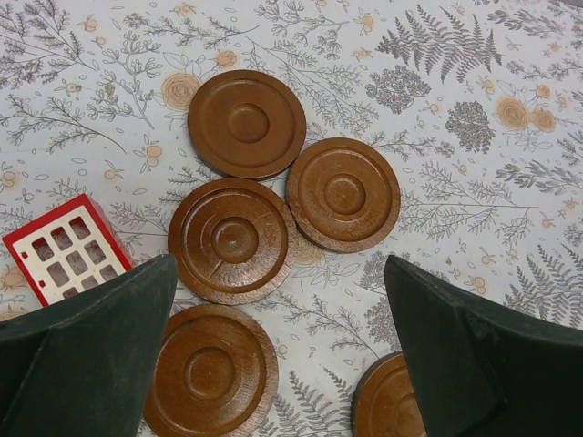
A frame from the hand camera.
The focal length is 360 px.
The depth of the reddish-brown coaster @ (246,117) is 33 cm.
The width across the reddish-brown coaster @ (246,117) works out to 11 cm.
